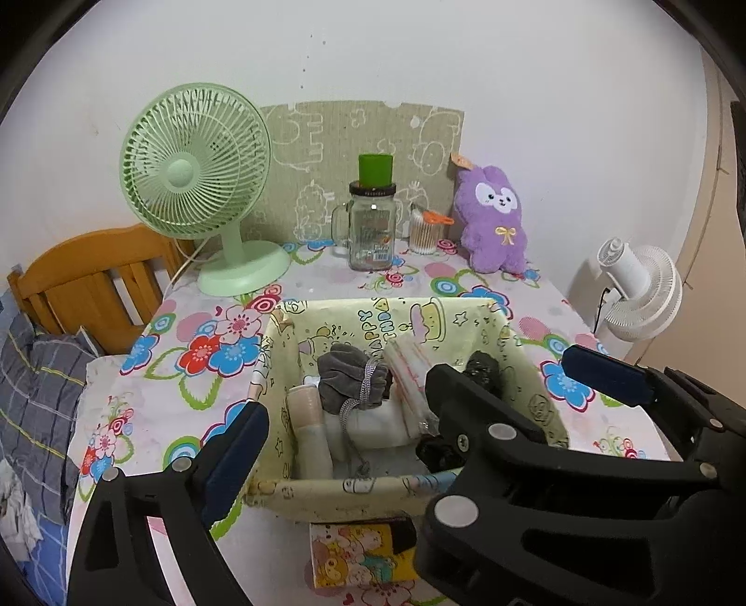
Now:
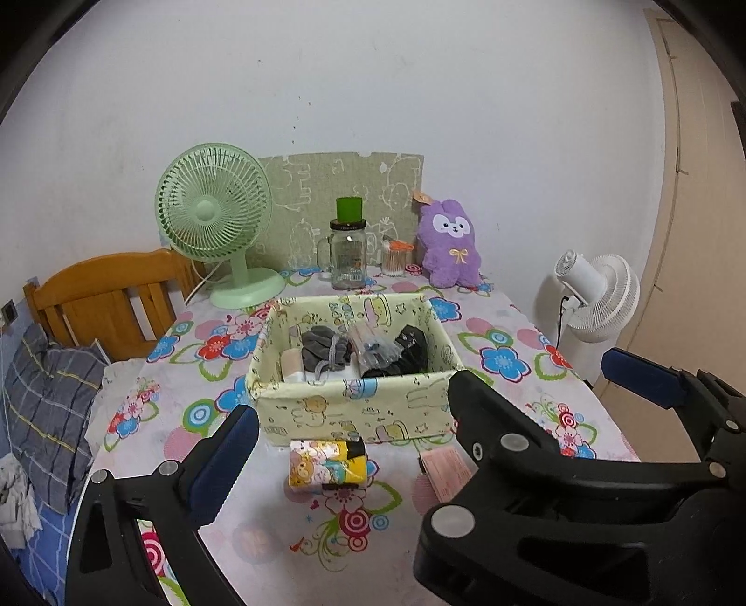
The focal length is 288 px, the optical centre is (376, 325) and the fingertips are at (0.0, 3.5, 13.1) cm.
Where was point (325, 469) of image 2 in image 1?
[364, 568]
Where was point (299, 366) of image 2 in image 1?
[316, 415]
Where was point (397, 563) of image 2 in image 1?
out of view
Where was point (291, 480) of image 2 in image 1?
[317, 581]
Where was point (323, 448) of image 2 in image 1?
[359, 536]
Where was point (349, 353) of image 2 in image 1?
[388, 386]
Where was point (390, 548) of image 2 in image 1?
out of view
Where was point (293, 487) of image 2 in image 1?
[319, 587]
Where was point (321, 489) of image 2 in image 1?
[357, 586]
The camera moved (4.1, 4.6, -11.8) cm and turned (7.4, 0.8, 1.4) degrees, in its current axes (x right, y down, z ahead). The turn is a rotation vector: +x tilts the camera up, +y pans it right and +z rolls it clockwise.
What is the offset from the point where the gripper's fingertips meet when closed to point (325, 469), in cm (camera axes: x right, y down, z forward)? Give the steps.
Match in image 1: (364, 568)
Lens distortion: too large to triangulate
Depth ≈ 23.5 cm
Right of the camera ≈ -4.6 cm
Down from the camera ≈ 13.0 cm
Offset = (right, down, depth) - fingertips = (-4.6, 13.0, 23.5) - (0.0, 3.5, 13.1) = (-4.6, 9.5, 10.4) cm
Would the fingertips close on that exact spot? no
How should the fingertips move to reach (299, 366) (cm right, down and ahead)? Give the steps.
Match in image 1: (316, 415)
Lens distortion: small
With the camera's turn undone = (316, 415) rotated by (-7.4, -0.8, -1.4) degrees = (311, 460)
Parallax in y = 460 - 366 = 94 px
Pixels from centre = 460 - 325 = 135 px
Depth = (focal length * move down - pixels from centre * move ahead) / parallax = (288 * 4.6 - 135 * (-11.8)) / 94 = (1324.8 - (-1593)) / 94 = 2917.8 / 94 = 31.0 cm
Right of the camera ≈ -8.6 cm
Down from the camera ≈ 4.5 cm
Offset = (right, down, depth) - fingertips = (-8.6, 4.5, 31.0) - (0.0, 3.5, 13.1) = (-8.6, 1.0, 17.9) cm
Would the fingertips close on that exact spot? no
